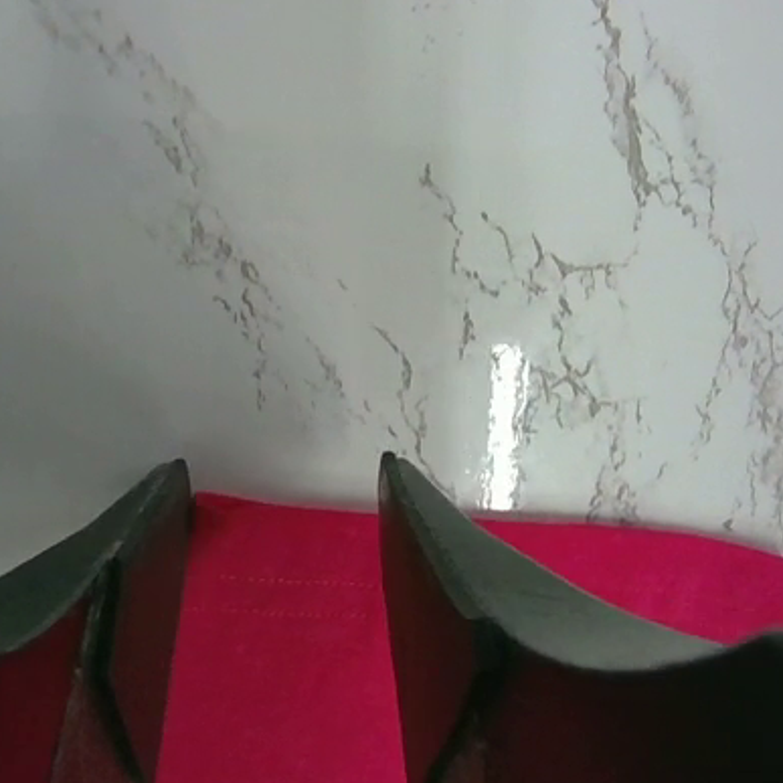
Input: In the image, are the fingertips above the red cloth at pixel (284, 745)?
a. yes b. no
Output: a
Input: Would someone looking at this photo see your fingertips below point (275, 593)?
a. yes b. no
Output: b
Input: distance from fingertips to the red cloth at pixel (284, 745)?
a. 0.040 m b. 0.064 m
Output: b
